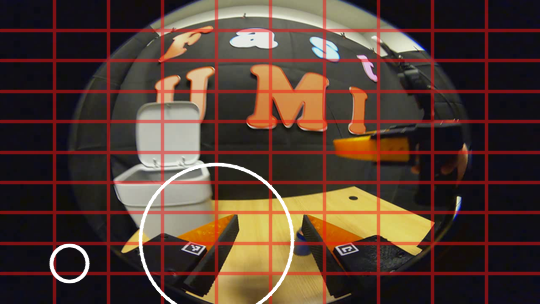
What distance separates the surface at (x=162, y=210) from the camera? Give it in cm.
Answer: approx. 20.2 cm
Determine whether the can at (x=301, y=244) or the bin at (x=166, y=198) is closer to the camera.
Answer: the bin
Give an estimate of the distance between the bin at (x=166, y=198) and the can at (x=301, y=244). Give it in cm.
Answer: approx. 33.8 cm
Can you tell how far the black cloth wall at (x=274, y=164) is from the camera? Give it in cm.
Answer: approx. 60.2 cm
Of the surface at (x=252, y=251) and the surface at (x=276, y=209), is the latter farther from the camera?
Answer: yes
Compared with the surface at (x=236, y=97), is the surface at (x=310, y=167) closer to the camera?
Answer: no
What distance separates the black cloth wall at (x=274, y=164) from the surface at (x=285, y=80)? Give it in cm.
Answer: approx. 43.0 cm
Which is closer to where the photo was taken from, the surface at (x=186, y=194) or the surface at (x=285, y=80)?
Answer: the surface at (x=186, y=194)
